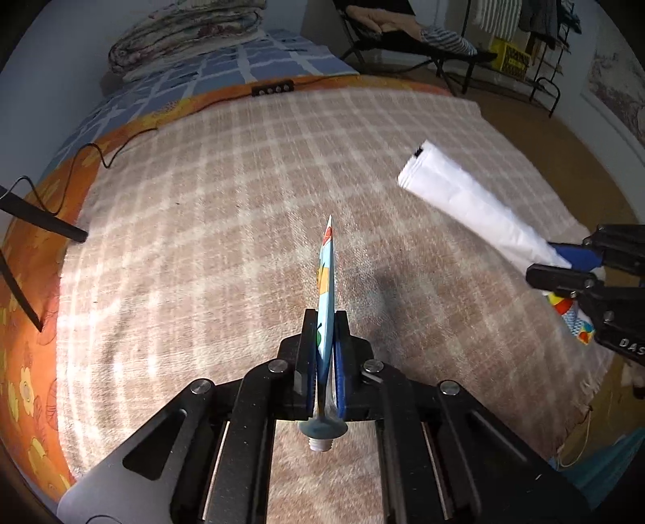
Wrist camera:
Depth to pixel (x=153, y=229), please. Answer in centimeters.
That's 18.0 cm.
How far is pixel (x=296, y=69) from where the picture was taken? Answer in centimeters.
Around 45.7 cm.
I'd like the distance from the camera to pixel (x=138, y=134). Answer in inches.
9.8 in from the camera.
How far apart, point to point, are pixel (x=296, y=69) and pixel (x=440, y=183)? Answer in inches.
That's roughly 20.4 in.
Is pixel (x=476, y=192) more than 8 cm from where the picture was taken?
yep
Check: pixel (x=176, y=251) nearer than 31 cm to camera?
yep
